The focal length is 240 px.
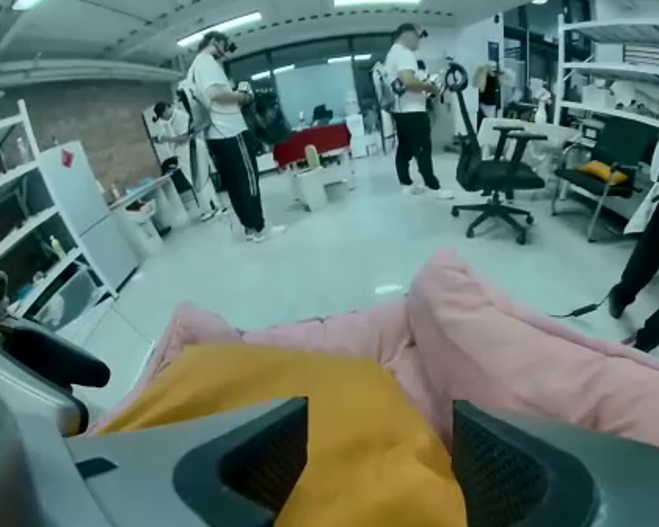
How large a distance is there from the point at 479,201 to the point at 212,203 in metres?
3.342

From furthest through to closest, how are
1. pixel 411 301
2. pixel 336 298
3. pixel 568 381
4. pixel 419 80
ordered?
1. pixel 419 80
2. pixel 336 298
3. pixel 411 301
4. pixel 568 381

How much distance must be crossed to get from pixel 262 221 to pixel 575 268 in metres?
2.381

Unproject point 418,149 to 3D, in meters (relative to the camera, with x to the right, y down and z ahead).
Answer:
(0.771, -1.058, 1.981)

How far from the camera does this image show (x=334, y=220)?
2180 mm

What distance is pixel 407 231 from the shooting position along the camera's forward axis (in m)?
1.728

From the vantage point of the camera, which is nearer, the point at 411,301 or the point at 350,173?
the point at 411,301

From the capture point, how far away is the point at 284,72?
4.112 meters

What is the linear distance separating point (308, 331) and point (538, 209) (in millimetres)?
2276

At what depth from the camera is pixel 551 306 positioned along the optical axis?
0.850m

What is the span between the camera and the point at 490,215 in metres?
1.452

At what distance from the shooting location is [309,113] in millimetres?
4515

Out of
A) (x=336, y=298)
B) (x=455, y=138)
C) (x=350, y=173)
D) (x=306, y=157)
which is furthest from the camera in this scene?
(x=455, y=138)

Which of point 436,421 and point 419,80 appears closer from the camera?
point 436,421

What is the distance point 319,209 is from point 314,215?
144mm

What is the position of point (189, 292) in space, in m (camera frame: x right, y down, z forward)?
(-1.087, 0.203, 1.752)

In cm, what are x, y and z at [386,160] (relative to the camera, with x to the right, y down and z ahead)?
(92.3, -176.5, 383.4)

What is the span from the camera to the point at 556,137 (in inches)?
54.80

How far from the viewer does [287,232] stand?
7.159 ft

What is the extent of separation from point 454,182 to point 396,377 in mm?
2698

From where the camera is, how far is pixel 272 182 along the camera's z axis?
13.720 ft

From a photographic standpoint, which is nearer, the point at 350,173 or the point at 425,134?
the point at 425,134

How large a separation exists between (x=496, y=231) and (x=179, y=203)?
4010 millimetres
